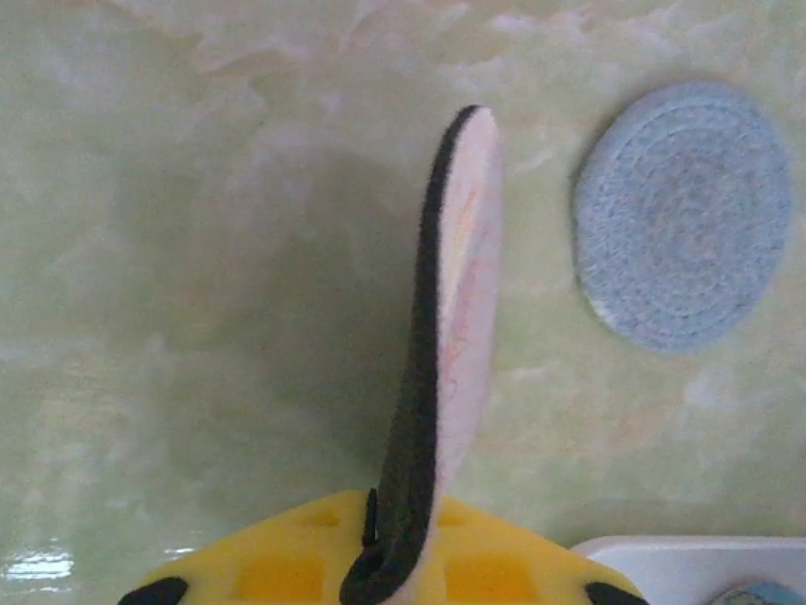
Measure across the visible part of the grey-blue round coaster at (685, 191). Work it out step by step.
True span: about 10.6 cm
Edges: (682, 84), (682, 350)
Span in the image = 350 - 84 = 266 px
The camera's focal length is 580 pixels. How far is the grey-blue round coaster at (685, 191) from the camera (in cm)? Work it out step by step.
Distance = focal length * true span / span in the image = 580 * 10.6 / 266 = 23.1 cm
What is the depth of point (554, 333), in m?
0.224
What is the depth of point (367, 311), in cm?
19.7
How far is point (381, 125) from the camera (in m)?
0.183
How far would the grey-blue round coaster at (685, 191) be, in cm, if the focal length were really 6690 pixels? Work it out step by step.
Distance = focal length * true span / span in the image = 6690 * 10.6 / 266 = 266.6 cm
